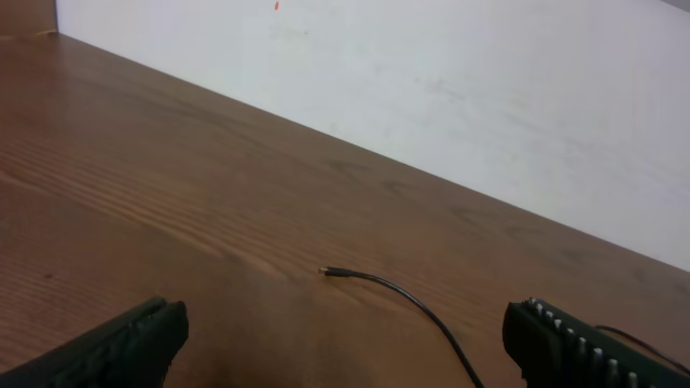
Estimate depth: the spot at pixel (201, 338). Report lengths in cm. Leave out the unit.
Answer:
24.5
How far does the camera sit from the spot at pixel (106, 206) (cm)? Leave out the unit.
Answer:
31.3
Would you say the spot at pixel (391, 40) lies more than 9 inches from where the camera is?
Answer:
Yep
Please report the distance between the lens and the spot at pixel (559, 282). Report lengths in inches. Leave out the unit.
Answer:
18.5
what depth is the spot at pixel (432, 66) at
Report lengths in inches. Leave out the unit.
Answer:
21.2
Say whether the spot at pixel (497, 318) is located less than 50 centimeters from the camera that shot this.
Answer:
Yep
